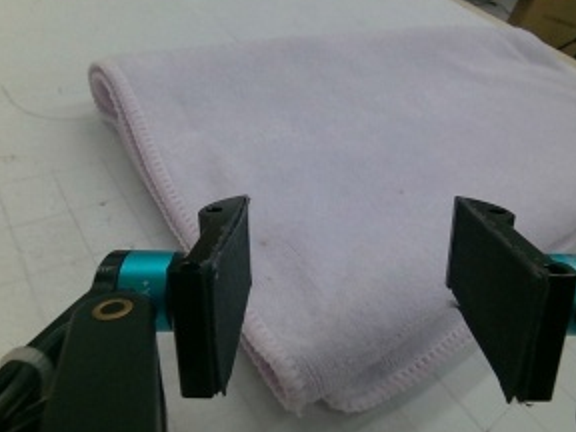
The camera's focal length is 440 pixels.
the surface at (381, 353) vs the surface at (33, 61) closest: The surface at (381, 353)
relative depth the surface at (521, 77) wrt the surface at (405, 95): 0.060 m
Euclidean distance the surface at (317, 401) to the surface at (521, 77): 0.301 m
distance camera to the surface at (317, 401): 0.133 m
camera range to the surface at (75, 267): 0.150 m
